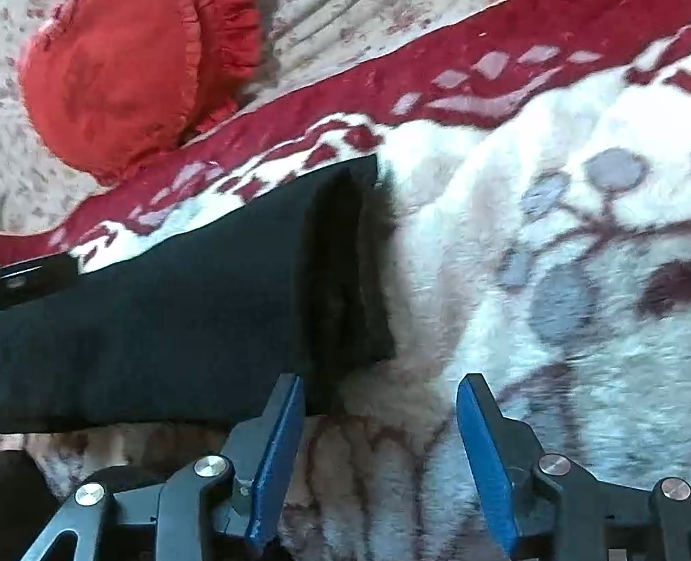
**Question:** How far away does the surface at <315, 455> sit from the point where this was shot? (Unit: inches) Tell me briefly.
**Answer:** It's 6.4 inches away.

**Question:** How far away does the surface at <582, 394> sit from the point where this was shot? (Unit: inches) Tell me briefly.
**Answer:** It's 4.5 inches away.

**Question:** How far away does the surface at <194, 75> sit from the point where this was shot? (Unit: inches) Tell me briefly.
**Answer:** It's 17.0 inches away.

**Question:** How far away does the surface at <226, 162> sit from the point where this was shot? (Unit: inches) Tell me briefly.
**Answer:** It's 11.9 inches away.

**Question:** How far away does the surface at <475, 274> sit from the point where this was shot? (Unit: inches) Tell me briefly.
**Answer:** It's 6.3 inches away.

